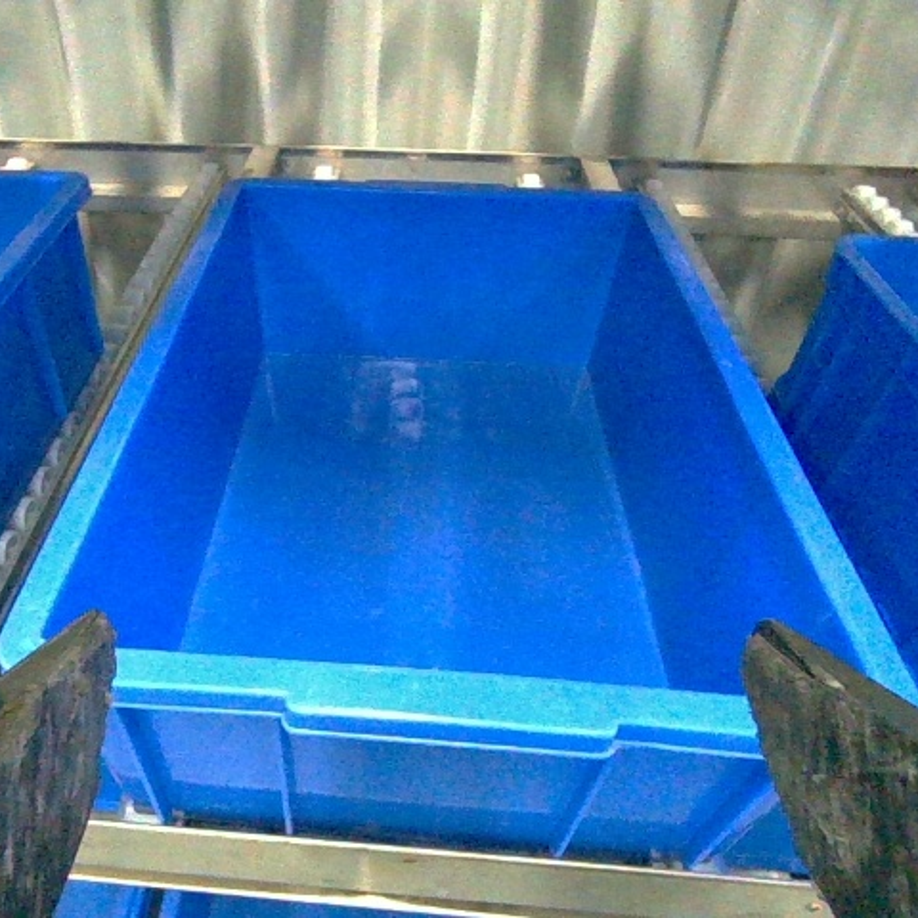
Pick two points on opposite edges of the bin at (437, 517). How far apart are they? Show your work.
Physical size ≈ 35.4 cm
Opposite edges: (75, 481), (837, 544)
Size in the image = √((837 − 75)² + (544 − 481)²) = 765 px
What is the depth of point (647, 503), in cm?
54.7
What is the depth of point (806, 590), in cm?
32.5
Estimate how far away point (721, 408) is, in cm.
43.4
